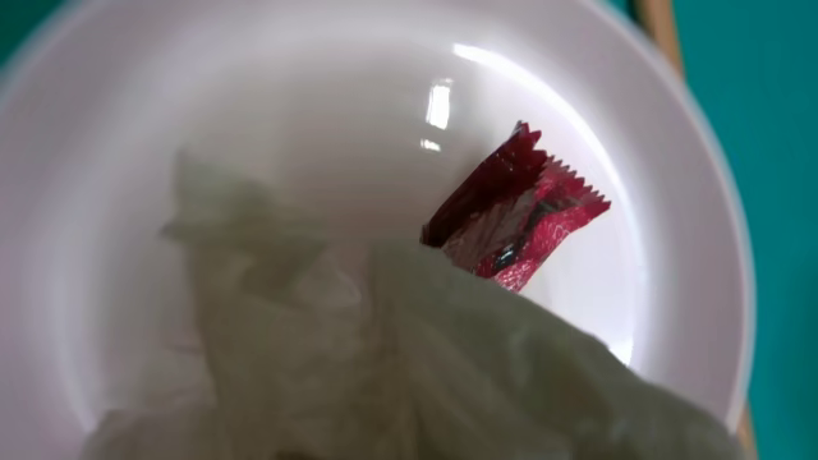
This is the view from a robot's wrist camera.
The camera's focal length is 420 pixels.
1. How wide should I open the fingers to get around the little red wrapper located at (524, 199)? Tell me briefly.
Measured across, the little red wrapper located at (524, 199) comes to 3.5cm.
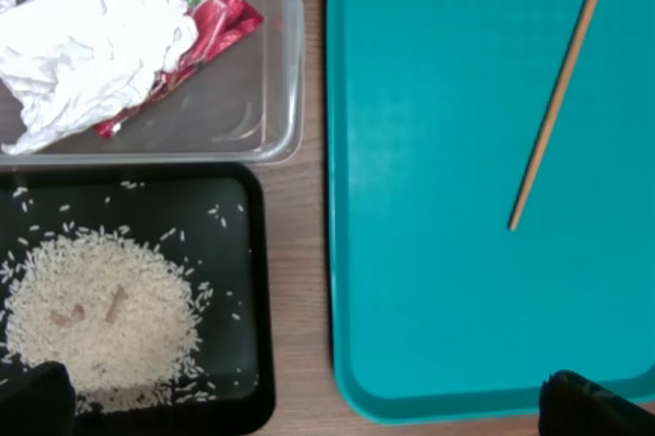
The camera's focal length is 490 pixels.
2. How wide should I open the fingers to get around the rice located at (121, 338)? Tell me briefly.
Measured across, the rice located at (121, 338) comes to 13.3cm.
